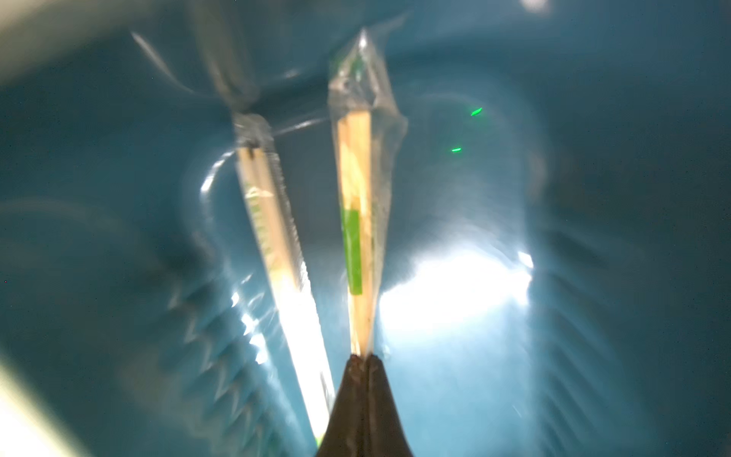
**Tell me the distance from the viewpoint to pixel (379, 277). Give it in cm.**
Pixel (379, 277) has a depth from the camera of 11.0 cm.

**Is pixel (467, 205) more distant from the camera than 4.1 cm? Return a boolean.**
True

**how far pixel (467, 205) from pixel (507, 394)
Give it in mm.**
The distance from pixel (467, 205) to pixel (507, 394) is 97 mm.

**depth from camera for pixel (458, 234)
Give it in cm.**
The estimated depth of pixel (458, 234) from the camera is 10.1 cm.

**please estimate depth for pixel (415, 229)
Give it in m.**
Pixel (415, 229) is at a depth of 0.103 m.

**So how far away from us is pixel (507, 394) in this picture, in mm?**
The estimated depth of pixel (507, 394) from the camera is 127 mm.

